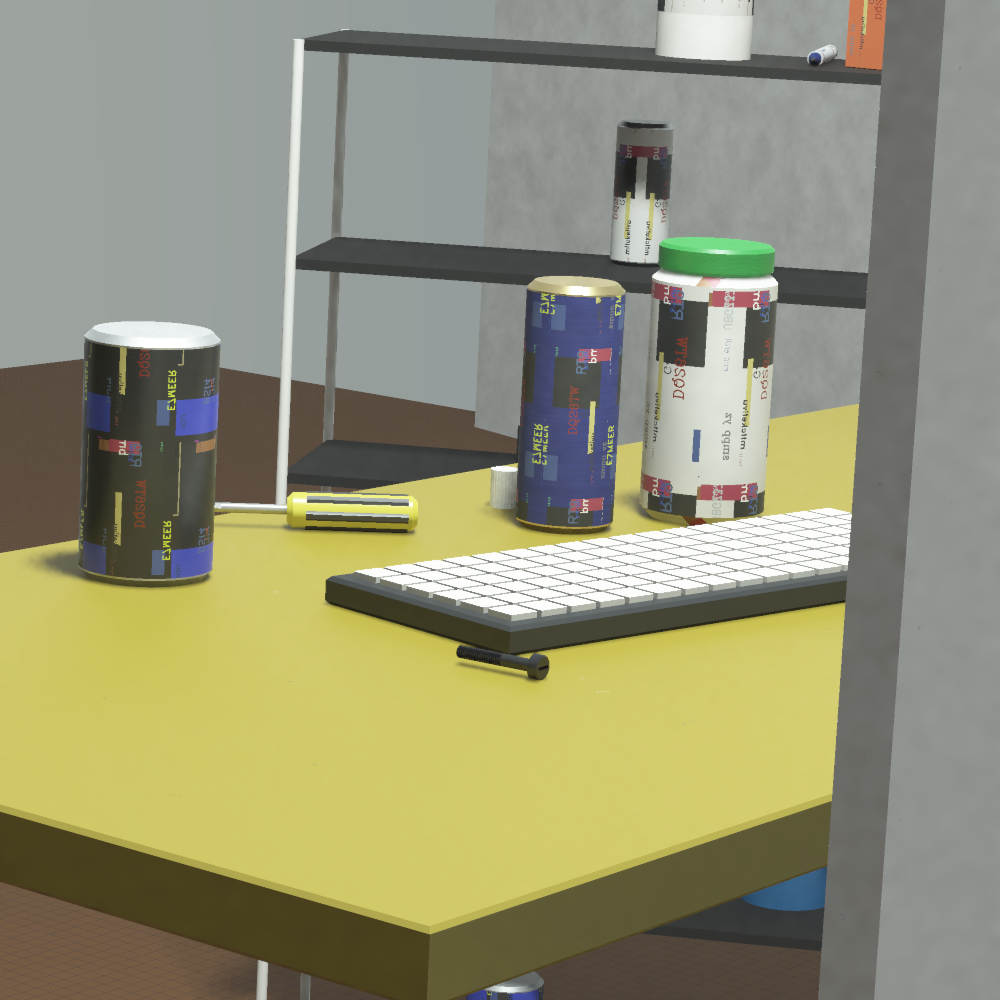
Depth to the screwdriver at (x=339, y=511), please. I need it in meters. No need to be exact. Leave out the unit.
1.9
what depth is the can at (x=148, y=453) at
I need it in meters. No need to be exact. Leave out the unit.
1.7
Tell me how far into the scene the jar at (x=708, y=381) sits, measured from the camera. I need it in meters. No need to be exact. Leave out the unit.
1.9
Of pixel (x=534, y=505) and pixel (x=983, y=389), which sits deeper in the scene?
pixel (x=534, y=505)
Pixel (x=410, y=528) and pixel (x=598, y=226): which of them is farther from the lens?
pixel (x=598, y=226)
Compute the depth of pixel (x=609, y=403) in camera coordinates. I need it in meters. No need to be exact. Leave out the unit.
1.9
Calculate the distance from the can at (x=148, y=453) to pixel (x=983, y=389). I need it in meters. No need to be exact. Leave out the unit.
0.7
